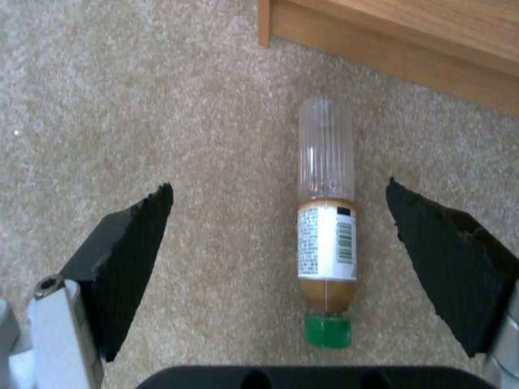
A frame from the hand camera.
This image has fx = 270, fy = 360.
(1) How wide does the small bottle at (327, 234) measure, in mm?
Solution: 49
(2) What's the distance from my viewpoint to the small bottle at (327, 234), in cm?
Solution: 22.0
